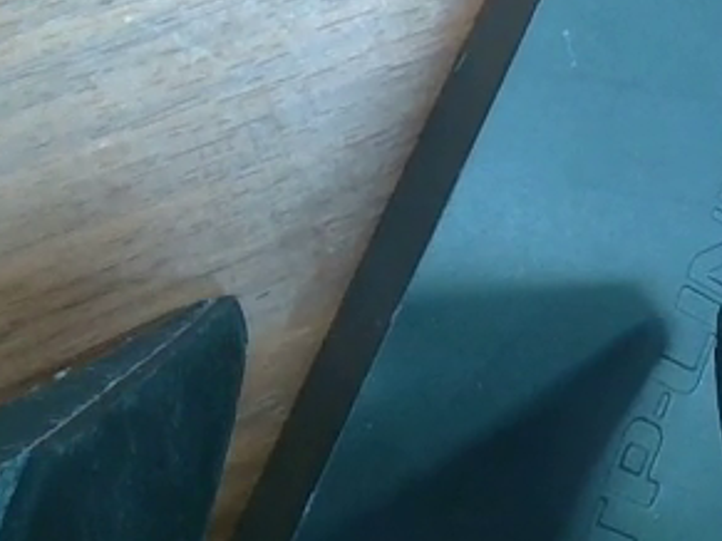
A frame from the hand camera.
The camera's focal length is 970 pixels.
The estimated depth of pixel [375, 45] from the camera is 6 inches.
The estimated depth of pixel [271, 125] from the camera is 6 inches.
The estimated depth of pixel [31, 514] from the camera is 4 inches.
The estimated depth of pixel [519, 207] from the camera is 6 inches.
